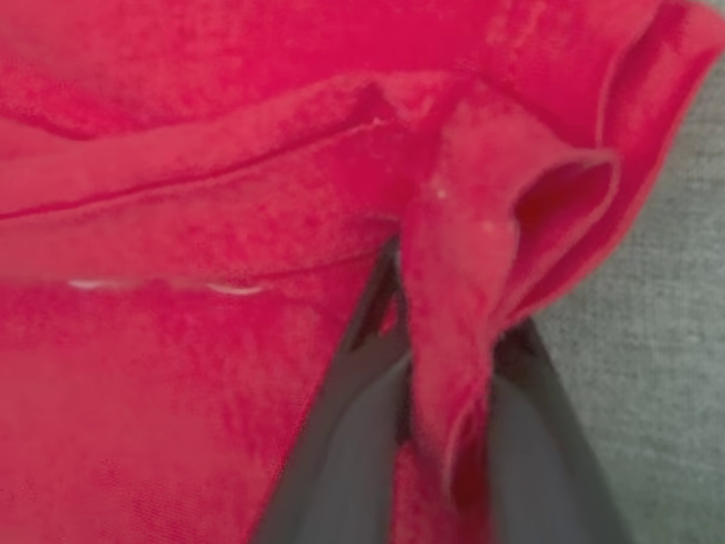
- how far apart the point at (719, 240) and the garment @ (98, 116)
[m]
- 0.098m.
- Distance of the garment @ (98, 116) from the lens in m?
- 0.111m.
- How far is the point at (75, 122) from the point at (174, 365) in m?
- 0.045m.
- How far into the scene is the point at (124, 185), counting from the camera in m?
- 0.106m.
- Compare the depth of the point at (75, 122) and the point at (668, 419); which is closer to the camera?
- The point at (668, 419).
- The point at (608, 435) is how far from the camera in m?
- 0.094m.
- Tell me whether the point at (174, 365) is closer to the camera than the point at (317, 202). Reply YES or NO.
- NO.
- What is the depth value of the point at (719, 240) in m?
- 0.081m.
